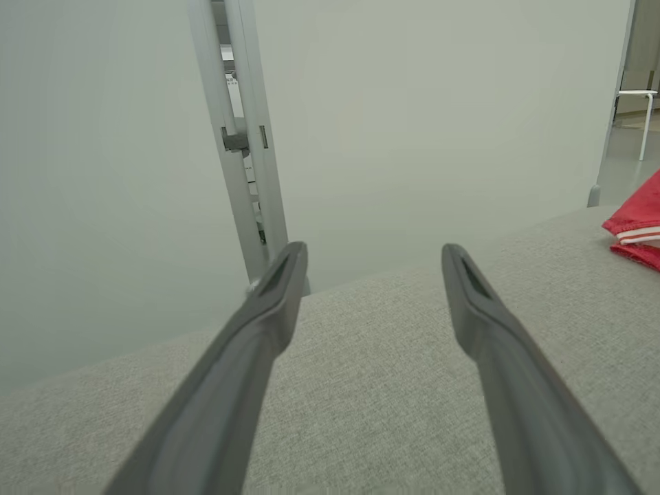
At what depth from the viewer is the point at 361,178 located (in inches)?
23.80

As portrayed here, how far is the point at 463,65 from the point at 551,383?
0.679m

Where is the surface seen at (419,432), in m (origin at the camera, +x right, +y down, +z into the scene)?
(0.047, 0.096, 0.172)

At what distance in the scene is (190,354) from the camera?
0.876ft

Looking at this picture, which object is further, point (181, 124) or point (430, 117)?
point (430, 117)

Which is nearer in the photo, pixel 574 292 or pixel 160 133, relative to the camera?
pixel 574 292

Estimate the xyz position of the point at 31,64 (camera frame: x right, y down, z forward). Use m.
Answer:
(-0.354, -0.217, 0.407)

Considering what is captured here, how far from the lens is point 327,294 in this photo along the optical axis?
1.060ft

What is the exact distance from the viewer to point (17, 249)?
0.472m

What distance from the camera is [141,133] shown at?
0.475 m

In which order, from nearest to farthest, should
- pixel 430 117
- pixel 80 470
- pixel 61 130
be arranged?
pixel 80 470, pixel 61 130, pixel 430 117

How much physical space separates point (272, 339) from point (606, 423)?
0.190 m

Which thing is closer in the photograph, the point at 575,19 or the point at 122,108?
the point at 122,108

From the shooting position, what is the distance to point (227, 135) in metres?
0.515

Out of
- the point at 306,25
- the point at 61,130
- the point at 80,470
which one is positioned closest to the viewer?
the point at 80,470

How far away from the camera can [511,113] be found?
26.53 inches

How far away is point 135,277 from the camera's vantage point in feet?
1.778

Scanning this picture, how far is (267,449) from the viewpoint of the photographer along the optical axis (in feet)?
0.582

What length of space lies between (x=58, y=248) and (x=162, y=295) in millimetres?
152

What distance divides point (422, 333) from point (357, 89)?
1.450 ft

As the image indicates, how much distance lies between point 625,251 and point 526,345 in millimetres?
360

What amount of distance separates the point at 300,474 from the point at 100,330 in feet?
1.691

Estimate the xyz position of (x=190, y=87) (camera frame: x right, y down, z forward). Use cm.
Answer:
(-19.3, -22.3, 47.5)
